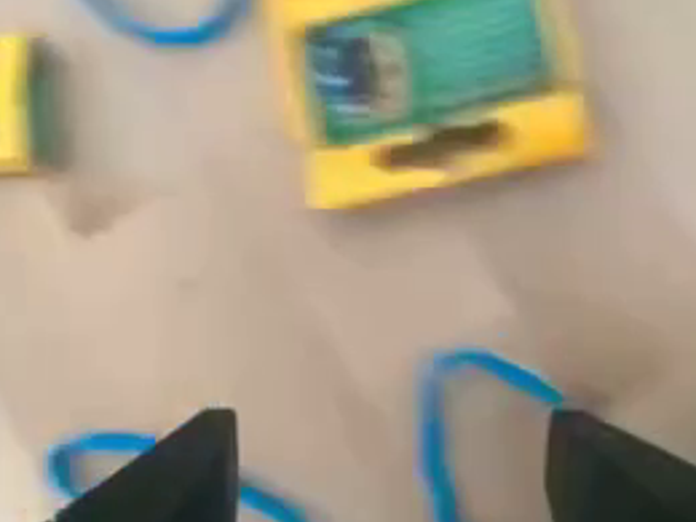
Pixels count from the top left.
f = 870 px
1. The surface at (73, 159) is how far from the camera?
~9.9 inches
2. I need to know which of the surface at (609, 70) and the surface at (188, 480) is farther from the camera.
the surface at (609, 70)
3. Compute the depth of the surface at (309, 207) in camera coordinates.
~9.4 inches
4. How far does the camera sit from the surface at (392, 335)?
~9.1 inches
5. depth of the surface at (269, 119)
~9.5 inches
